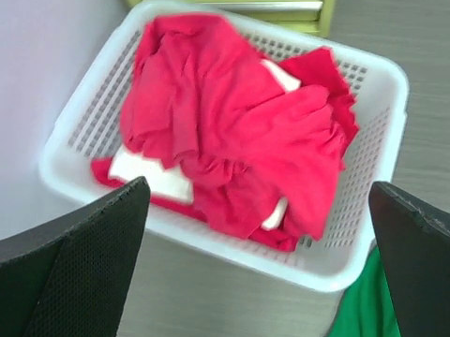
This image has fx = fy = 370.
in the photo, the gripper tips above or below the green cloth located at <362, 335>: above
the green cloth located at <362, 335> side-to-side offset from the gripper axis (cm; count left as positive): -10
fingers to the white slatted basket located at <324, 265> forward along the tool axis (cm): 6
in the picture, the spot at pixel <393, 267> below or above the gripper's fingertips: below
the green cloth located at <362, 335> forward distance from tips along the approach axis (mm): 7
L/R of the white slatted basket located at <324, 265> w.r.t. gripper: right
